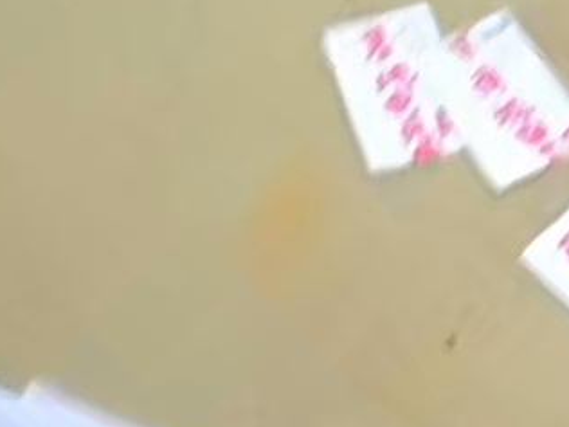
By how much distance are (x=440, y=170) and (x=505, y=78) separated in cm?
6.2

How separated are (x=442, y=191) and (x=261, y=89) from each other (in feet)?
0.42

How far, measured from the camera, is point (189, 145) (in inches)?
30.91

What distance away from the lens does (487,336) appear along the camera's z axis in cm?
68.4

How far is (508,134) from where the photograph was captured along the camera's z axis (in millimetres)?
727

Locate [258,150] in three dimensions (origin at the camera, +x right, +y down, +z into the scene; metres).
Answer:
(-0.014, -0.034, 0.767)

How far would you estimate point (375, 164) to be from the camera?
28.80 inches

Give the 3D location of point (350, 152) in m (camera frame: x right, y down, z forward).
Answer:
(0.034, -0.032, 0.743)

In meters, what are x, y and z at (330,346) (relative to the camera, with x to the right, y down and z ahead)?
(0.023, 0.065, 0.696)

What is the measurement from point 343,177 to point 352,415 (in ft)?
0.43

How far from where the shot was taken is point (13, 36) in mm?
807

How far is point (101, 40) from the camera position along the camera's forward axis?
32.01 inches

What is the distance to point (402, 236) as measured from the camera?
71.4cm

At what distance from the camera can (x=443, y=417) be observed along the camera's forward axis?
0.67 metres

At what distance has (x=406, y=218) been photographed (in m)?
0.72
